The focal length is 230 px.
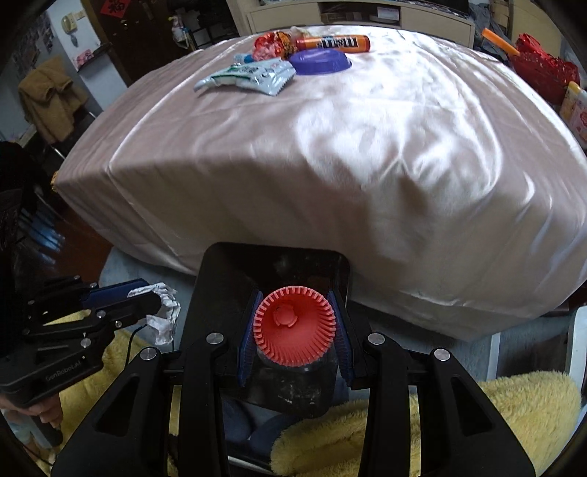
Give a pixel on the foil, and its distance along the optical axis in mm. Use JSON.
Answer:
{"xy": [163, 312], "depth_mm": 149}

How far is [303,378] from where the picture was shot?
8.12 inches

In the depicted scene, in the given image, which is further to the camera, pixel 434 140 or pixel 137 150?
pixel 137 150

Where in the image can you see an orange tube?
[332, 43]

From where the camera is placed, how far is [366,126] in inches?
5.19

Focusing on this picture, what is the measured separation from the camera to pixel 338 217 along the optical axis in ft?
0.544

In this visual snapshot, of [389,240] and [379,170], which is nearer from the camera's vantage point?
[379,170]

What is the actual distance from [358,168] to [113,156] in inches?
11.08

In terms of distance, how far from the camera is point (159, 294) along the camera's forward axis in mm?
146

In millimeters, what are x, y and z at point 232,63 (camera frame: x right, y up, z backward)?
(-98, 287, -270)

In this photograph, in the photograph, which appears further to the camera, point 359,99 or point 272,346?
point 359,99

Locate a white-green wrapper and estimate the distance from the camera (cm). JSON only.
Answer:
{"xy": [250, 75], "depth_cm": 17.7}

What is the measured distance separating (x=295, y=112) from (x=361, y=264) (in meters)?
0.160

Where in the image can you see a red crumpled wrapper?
(270, 44)

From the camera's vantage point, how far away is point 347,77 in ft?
0.574

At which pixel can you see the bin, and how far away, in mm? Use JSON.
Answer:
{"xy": [228, 294], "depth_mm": 269}

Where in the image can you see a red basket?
(543, 70)

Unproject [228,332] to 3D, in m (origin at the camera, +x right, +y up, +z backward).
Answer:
(-0.027, -0.039, -0.088)

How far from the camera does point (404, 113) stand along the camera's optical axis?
0.134 m

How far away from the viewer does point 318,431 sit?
194mm

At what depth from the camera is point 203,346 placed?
7.4 centimetres

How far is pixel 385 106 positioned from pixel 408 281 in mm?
165

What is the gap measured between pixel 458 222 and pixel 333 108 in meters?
0.122
